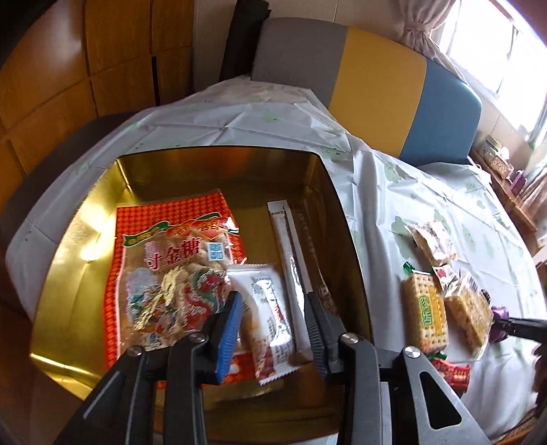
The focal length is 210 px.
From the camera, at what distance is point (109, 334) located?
124 mm

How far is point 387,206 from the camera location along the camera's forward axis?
0.28 meters

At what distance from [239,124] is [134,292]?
35.7 cm

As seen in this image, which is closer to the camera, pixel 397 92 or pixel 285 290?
pixel 285 290

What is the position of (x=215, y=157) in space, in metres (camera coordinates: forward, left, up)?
(0.254, 0.073, 0.083)

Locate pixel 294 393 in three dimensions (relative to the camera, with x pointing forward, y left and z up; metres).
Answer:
(0.126, -0.017, -0.131)

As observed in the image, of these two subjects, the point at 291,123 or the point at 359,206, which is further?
the point at 291,123

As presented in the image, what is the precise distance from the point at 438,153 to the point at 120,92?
1.47 meters

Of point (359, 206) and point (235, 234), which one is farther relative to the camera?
point (359, 206)

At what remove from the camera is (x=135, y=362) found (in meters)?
0.05

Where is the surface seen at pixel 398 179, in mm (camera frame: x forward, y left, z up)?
(343, -233, 84)

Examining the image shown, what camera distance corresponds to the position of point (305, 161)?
0.26 meters

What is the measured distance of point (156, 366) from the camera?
0.189 ft

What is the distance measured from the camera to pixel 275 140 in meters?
0.36

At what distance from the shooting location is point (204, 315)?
142 millimetres

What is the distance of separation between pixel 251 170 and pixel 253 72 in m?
0.82

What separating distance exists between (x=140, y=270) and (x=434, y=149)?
1130 mm

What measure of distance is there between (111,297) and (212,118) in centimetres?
39.8

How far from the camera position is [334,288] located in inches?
6.51

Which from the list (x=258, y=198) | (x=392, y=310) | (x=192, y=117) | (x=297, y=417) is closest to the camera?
(x=297, y=417)

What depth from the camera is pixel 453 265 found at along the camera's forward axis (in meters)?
0.23

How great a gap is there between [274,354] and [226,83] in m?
0.87

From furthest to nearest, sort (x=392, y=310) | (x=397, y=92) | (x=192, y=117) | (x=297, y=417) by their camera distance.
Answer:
(x=397, y=92)
(x=192, y=117)
(x=392, y=310)
(x=297, y=417)
